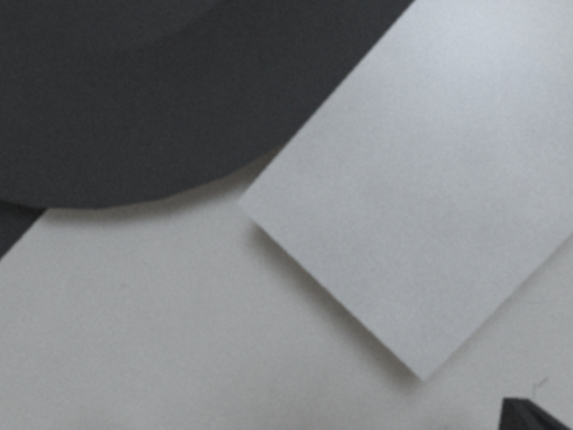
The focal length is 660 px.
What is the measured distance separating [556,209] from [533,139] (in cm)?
1.5

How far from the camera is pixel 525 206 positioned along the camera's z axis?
0.462ft

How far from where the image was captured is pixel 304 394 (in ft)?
0.590

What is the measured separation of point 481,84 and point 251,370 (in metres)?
0.096

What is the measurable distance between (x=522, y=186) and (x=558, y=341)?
0.163 feet

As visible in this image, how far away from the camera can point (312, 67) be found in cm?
16.6

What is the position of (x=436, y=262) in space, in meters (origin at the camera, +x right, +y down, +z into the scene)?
(0.032, 0.010, 0.144)

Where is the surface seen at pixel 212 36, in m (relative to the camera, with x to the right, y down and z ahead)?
(-0.020, -0.049, 0.177)

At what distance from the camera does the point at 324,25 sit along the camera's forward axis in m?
0.166

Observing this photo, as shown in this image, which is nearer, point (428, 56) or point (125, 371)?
point (428, 56)

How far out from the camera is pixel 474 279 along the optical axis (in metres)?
0.143

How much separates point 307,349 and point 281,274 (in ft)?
0.070

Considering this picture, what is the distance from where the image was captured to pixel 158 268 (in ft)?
0.615

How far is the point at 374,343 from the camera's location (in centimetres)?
17.6

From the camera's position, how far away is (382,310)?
5.76 inches
